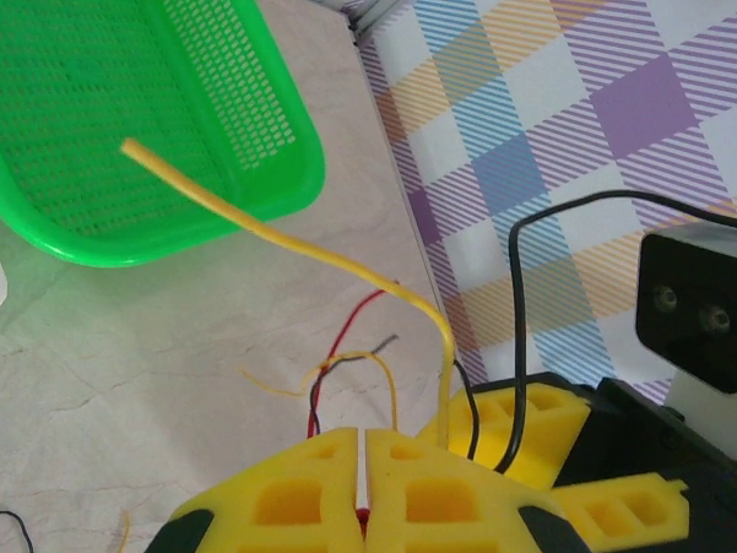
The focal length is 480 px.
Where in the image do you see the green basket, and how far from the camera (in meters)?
(281, 186), 0.436 meters

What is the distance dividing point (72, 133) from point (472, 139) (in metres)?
0.508

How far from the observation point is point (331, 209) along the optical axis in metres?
0.573

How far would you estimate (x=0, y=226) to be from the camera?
1.079 ft

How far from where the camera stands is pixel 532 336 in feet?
2.198

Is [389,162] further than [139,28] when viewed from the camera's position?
Yes

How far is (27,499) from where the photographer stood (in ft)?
0.967

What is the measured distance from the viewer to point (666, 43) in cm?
53.1

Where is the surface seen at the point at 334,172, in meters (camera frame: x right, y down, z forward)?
(-0.043, -0.130, 0.598)

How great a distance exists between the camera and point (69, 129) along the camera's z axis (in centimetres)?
37.7

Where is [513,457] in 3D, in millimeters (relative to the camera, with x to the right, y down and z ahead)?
(45, 56, 150)

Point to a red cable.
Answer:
[346,325]

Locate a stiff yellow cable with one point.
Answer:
[281,236]

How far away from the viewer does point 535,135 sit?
2.089 ft

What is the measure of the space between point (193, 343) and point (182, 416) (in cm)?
5.9

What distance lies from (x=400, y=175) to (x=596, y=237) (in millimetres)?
315

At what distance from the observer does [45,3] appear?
1.295 ft

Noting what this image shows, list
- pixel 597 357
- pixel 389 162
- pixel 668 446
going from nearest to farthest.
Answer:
pixel 668 446 → pixel 597 357 → pixel 389 162

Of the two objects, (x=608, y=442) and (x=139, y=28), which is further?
(x=139, y=28)

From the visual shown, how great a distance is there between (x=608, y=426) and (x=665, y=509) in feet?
0.139
